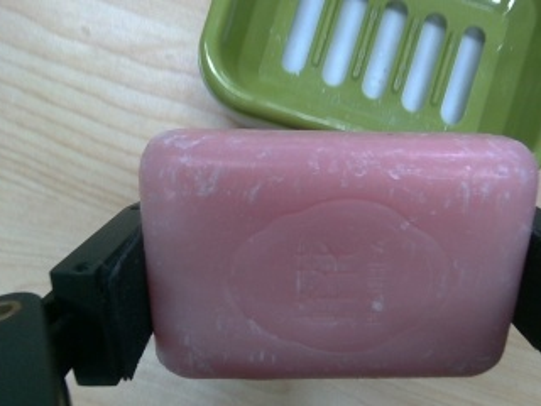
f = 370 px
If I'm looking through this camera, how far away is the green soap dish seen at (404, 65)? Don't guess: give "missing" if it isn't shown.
14.9 centimeters.
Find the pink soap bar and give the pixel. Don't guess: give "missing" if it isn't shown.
(337, 254)
